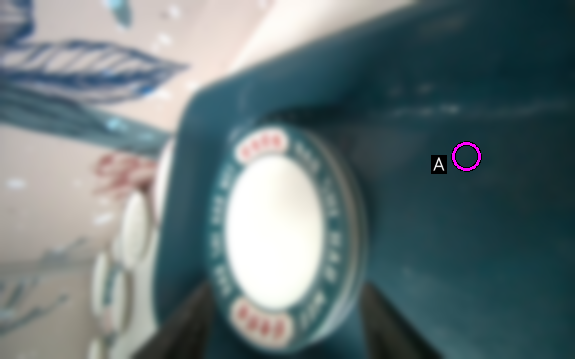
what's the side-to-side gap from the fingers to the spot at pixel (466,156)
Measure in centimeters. Right 11.3 centimeters
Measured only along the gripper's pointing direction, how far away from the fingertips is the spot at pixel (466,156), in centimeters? Approx. 5.4 centimeters
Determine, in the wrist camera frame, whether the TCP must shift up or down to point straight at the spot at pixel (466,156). Up
